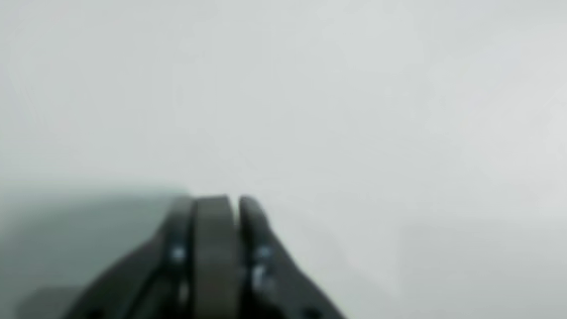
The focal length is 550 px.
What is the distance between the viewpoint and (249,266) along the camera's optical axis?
0.10 meters

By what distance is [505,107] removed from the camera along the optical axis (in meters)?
0.14

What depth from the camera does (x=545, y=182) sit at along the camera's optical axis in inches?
5.39

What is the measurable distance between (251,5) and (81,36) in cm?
4.0

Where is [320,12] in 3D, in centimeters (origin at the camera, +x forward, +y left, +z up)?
(13.1, -0.7, 3.2)

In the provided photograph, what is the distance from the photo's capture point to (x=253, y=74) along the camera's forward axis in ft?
0.43

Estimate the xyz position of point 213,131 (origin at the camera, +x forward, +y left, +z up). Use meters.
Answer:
(0.130, 0.017, 0.006)

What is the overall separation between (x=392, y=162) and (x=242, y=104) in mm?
38

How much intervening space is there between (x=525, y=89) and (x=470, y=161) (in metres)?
0.02

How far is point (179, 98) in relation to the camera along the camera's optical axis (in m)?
0.13

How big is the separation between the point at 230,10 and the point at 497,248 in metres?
0.08

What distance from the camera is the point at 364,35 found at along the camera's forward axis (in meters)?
0.13

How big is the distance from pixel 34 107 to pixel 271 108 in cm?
5.6

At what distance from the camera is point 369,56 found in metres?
0.13

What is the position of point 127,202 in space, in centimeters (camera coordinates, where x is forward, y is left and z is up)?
(13.0, 3.8, -1.0)

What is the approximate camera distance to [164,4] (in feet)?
0.42

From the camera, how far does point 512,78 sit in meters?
0.14

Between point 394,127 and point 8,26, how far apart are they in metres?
0.09
